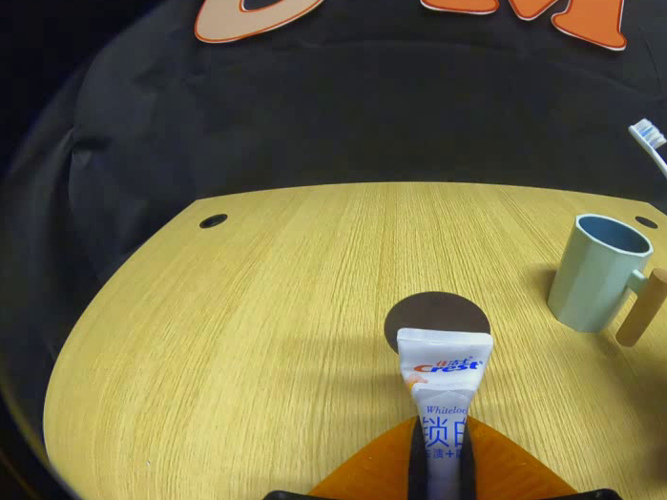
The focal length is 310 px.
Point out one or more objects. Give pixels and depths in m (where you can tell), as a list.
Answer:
- dark round coaster [430, 313]
- wooden desktop [231, 343]: 0.254 m
- pale blue cup [597, 269]
- white toothpaste tube [444, 370]

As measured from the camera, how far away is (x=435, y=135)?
0.469m

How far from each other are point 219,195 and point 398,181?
375 mm

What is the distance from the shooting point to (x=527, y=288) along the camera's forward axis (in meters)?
0.244

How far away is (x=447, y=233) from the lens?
0.357 meters

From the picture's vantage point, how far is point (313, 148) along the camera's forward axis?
523 millimetres

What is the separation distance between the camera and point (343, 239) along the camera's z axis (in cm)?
38.0

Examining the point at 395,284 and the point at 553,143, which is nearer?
the point at 395,284

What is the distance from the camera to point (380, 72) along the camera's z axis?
406 millimetres

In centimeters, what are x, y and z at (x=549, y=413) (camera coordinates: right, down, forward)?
(13.1, 12.1, 13.0)

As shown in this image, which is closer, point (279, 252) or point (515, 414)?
point (515, 414)

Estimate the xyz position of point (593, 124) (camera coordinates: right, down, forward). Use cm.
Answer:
(43.8, -29.7, 36.3)

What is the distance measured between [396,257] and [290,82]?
382 millimetres

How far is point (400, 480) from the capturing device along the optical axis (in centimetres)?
7.2

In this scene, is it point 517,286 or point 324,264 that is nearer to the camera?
point 517,286

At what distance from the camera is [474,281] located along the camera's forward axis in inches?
10.50

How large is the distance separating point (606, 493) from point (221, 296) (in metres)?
0.349

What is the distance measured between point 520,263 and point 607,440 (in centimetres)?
22.8
